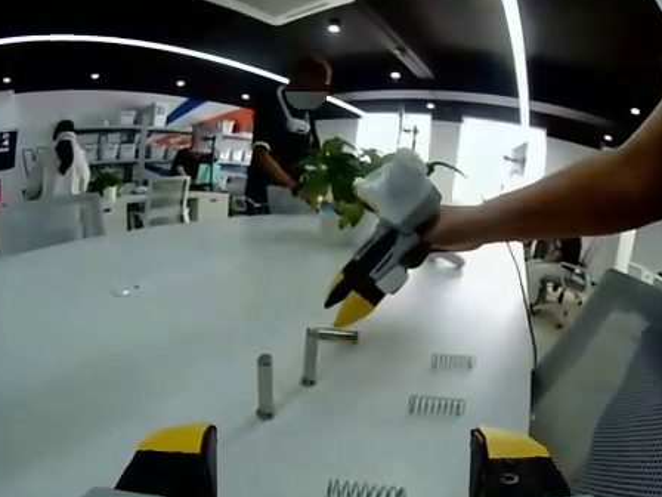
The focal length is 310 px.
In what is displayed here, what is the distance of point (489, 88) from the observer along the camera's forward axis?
12.721 ft

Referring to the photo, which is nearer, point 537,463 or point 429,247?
point 537,463

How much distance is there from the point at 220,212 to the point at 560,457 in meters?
3.453

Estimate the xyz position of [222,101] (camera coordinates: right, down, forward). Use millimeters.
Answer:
(-1872, -2551, 4740)

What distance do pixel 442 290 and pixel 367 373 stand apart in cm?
35.6

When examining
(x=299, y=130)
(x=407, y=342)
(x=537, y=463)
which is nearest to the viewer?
(x=537, y=463)

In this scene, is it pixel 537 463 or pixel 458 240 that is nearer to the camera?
pixel 537 463

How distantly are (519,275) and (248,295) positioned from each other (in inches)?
29.59

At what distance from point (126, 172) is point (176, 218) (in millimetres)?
2416

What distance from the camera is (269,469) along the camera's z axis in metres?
0.174

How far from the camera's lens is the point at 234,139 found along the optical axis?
15.997 ft

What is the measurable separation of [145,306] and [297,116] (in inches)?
54.81

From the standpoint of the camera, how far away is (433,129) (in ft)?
16.339

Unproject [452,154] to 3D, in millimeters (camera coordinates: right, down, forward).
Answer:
(1987, -1609, 4786)

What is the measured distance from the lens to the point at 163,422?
20.1cm

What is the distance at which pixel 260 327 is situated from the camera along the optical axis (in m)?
0.389

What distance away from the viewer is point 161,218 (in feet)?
8.800

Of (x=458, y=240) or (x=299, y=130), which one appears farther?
(x=299, y=130)

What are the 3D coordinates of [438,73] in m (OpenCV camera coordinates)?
(1.556, -2.727, 4.054)

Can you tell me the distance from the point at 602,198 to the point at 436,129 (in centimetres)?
535.2

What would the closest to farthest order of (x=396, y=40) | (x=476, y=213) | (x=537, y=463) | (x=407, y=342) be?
(x=537, y=463) → (x=476, y=213) → (x=407, y=342) → (x=396, y=40)

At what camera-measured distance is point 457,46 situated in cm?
321.5

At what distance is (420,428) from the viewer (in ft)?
0.739
